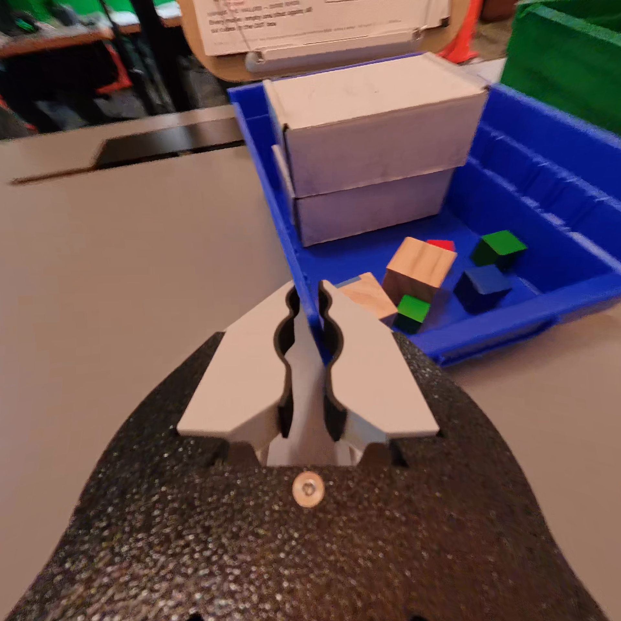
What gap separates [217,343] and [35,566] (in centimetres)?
19.1

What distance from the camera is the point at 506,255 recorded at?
21.2 cm

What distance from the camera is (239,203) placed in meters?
0.326

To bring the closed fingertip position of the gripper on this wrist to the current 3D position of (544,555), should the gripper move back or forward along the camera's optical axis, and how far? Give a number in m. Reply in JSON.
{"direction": "back", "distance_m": 0.108}

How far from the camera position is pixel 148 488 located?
0.053 meters

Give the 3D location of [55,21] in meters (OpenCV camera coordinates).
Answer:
(-1.160, -1.313, 1.185)

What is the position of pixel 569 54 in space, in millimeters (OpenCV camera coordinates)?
(303, -300, 305)

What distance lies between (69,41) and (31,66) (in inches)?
17.12

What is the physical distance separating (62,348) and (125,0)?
1.791 meters

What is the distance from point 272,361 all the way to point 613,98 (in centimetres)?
43.8

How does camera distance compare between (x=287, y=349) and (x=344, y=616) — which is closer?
(x=344, y=616)

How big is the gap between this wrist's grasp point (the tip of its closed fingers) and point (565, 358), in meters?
0.194

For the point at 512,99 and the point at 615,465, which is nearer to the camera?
the point at 615,465

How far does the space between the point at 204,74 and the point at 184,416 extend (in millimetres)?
3902

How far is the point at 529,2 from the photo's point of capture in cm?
35.7

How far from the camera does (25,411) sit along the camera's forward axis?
19.8 cm

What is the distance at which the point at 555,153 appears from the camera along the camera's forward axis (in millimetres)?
194

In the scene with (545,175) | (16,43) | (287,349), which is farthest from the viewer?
(16,43)

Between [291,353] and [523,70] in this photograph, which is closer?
[291,353]

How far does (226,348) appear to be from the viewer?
0.089 m

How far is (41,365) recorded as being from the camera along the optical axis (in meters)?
0.219

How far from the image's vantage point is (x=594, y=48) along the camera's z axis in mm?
277

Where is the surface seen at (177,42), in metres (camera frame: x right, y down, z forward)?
(-0.611, -1.232, 1.197)

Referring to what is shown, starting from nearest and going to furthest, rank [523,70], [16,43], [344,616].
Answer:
[344,616] < [523,70] < [16,43]

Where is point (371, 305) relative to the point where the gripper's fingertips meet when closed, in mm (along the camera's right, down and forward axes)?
(43, 11, 31)

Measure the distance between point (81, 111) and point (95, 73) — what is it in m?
0.234

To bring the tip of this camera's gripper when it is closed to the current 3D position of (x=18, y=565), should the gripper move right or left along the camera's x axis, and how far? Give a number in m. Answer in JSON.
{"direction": "left", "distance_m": 0.166}
